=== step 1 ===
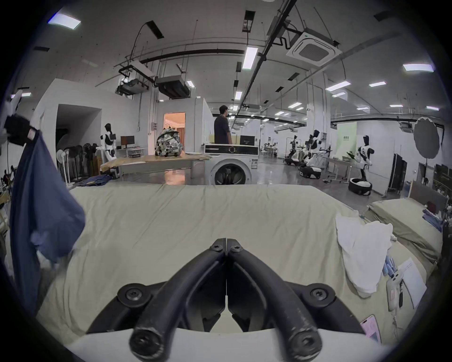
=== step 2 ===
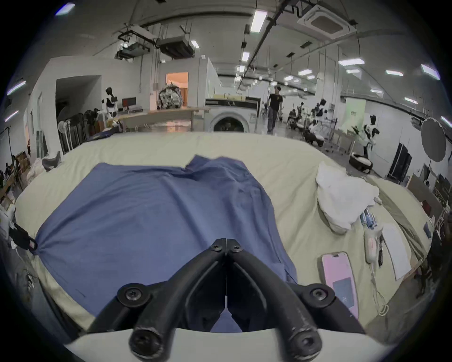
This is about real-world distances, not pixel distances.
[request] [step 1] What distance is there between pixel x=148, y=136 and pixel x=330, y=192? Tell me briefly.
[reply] Somewhere around 7.00m.
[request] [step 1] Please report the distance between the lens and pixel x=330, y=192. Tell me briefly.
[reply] About 2.54m from the camera.
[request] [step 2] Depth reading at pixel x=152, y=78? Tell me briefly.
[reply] I'd say 4.24m.
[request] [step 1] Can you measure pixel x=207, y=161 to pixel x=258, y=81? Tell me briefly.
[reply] It comes to 8.39m.
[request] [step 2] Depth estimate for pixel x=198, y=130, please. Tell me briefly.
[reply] 1.47m.
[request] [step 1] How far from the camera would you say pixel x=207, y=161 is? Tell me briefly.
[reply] It's roughly 1.42m from the lens.
